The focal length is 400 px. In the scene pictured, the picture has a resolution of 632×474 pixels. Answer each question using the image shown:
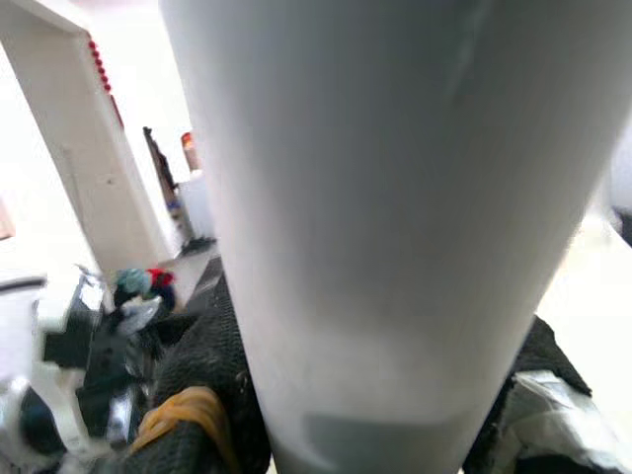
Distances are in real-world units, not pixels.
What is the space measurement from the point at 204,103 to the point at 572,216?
0.048 meters

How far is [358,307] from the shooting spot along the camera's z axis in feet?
0.171

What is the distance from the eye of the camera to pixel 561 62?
0.040 m

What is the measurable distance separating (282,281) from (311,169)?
1.7 cm

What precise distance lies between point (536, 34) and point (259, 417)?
0.204 feet

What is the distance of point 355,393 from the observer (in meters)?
0.060

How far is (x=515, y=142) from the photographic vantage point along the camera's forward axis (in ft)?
0.138

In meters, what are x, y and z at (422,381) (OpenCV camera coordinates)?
(0.015, 0.022, 0.059)

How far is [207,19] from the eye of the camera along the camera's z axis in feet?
0.141

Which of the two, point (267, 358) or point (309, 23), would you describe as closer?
point (309, 23)

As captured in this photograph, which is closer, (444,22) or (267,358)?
(444,22)

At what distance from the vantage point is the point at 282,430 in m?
0.062

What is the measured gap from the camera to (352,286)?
0.051 m

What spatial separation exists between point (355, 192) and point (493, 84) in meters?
0.017

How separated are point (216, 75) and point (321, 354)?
0.129ft

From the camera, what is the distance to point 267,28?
0.040 metres

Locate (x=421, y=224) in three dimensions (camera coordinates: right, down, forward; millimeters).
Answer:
(12, -1, 45)

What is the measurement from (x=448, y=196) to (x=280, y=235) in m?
0.020

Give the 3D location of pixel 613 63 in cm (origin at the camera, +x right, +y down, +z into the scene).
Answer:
(3.0, -1.7, 4.1)

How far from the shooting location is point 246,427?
61 millimetres
